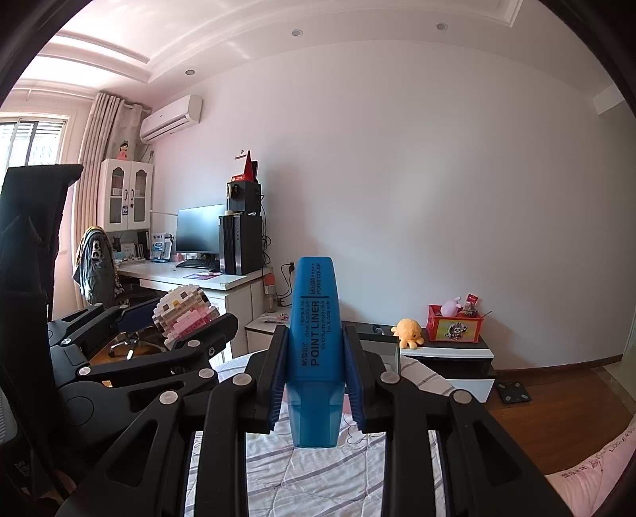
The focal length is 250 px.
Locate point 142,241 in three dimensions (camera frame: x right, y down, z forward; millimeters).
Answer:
(-1808, -323, 2122)

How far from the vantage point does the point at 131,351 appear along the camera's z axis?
1497 mm

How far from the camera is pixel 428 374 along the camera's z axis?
477 mm

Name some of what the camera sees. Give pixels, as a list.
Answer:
- window [30, 147]

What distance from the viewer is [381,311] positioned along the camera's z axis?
1.559m

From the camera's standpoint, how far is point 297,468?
0.256m

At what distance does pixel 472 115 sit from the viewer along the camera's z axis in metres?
1.161

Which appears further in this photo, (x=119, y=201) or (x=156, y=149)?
(x=156, y=149)

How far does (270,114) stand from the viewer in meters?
1.584

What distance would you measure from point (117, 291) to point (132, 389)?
186.8 cm

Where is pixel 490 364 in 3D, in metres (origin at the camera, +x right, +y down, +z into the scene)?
(0.988, 0.510, 1.035)

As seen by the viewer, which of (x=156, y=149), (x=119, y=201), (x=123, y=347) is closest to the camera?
(x=123, y=347)

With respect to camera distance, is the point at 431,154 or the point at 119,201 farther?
the point at 119,201

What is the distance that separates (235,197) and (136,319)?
1.436 m

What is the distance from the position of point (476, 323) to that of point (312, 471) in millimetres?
1335

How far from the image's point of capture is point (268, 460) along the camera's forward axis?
26.8cm

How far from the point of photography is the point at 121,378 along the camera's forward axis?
3.00 inches

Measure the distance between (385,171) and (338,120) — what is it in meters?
0.496
